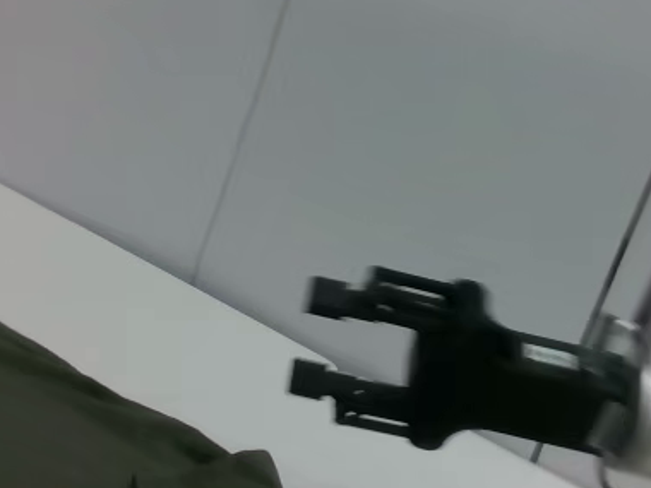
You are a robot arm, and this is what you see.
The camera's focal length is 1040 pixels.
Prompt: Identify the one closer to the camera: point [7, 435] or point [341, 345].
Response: Point [7, 435].

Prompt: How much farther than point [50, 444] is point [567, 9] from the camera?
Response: 29.3 centimetres.

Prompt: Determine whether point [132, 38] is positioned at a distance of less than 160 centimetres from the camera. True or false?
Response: True.

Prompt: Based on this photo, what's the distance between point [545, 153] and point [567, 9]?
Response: 11.9 centimetres.

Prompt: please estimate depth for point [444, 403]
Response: 50.6 centimetres.

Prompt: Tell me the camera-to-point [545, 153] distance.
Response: 88.1 centimetres.

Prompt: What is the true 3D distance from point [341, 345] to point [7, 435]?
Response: 43.7 centimetres.

